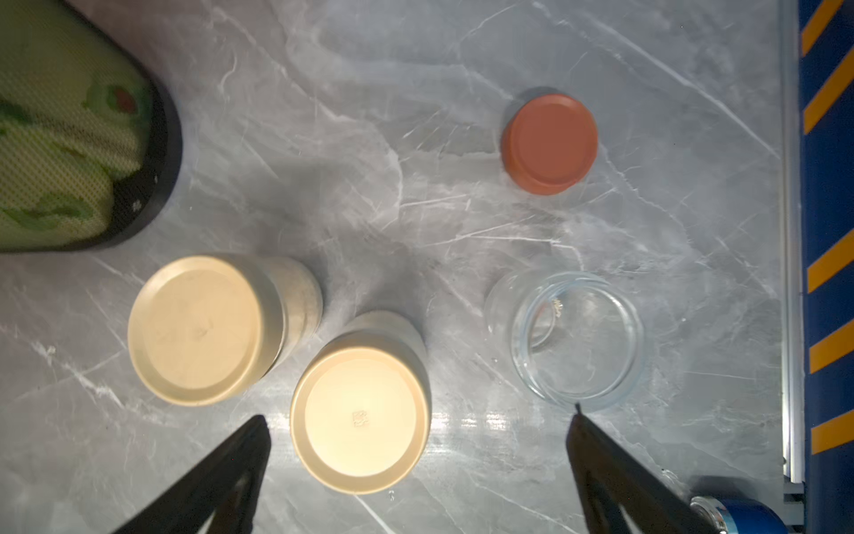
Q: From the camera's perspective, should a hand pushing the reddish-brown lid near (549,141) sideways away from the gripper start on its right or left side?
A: left
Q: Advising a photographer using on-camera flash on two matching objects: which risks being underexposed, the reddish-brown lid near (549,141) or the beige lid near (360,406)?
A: the reddish-brown lid
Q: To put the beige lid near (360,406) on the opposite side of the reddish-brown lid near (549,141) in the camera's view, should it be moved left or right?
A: right
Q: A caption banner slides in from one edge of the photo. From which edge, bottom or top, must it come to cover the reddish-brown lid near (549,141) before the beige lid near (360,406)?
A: top
